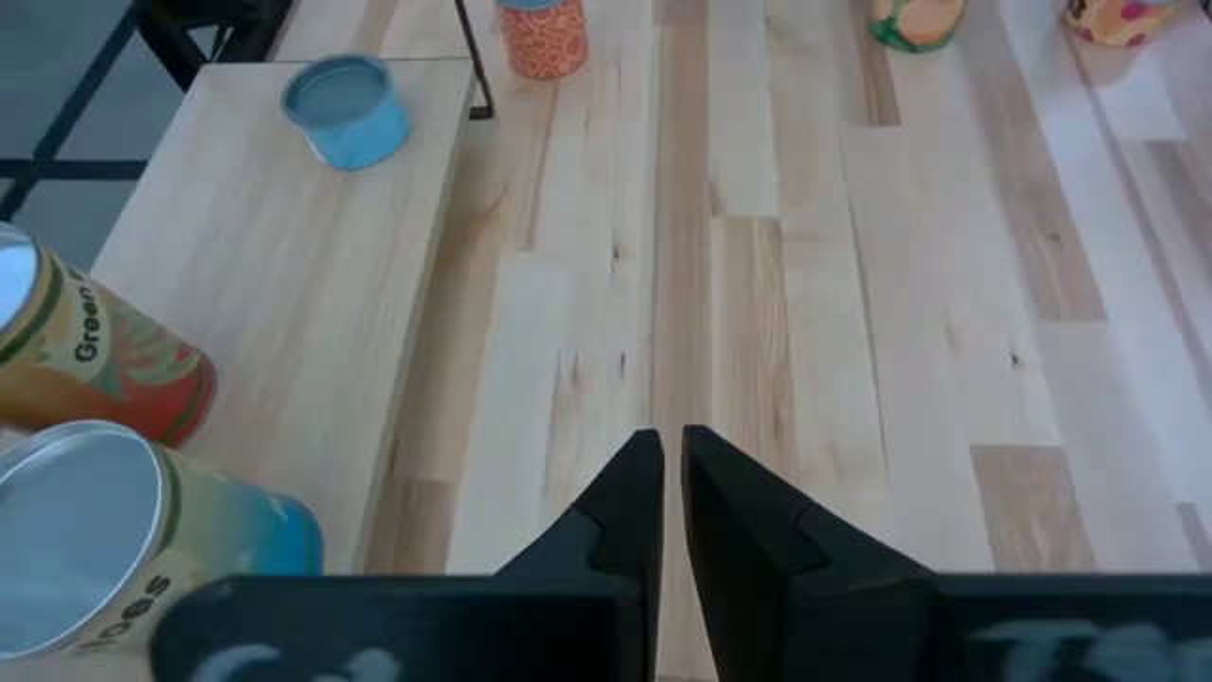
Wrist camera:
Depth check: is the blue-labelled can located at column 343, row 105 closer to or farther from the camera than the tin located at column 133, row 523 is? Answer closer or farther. farther
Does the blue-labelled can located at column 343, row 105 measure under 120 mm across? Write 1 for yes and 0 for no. 1
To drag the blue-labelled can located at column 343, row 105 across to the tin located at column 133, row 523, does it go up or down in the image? down
